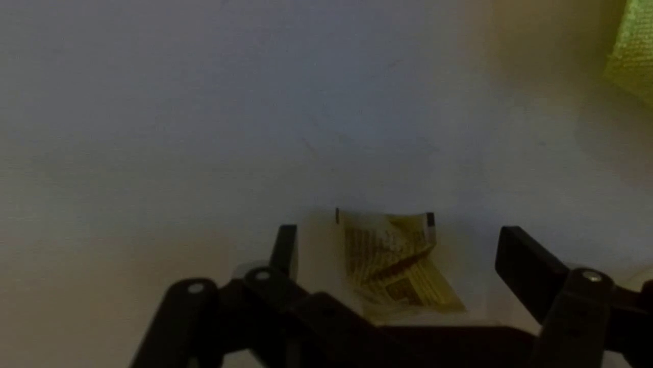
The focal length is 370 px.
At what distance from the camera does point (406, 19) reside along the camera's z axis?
0.146 meters

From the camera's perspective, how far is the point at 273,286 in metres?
0.110

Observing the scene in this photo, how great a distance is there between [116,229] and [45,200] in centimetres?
3.5

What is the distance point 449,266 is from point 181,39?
0.153 meters

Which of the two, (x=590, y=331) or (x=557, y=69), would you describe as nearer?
(x=590, y=331)

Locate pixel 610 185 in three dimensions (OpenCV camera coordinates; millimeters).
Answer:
(119, -1, 157)

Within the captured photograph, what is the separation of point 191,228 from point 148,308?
51mm

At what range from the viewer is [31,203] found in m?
0.178

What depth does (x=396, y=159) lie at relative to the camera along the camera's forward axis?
6.34 inches

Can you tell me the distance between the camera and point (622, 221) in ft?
0.528

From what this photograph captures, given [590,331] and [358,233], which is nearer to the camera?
[590,331]

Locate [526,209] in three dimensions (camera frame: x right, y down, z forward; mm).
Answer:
(87, 10, 163)

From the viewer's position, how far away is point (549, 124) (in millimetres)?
153

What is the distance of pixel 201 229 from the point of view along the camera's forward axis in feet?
0.578

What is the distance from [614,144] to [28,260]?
10.74 inches

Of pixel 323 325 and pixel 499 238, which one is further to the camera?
pixel 499 238

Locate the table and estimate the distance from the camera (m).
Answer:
[153,153], 0.167 m
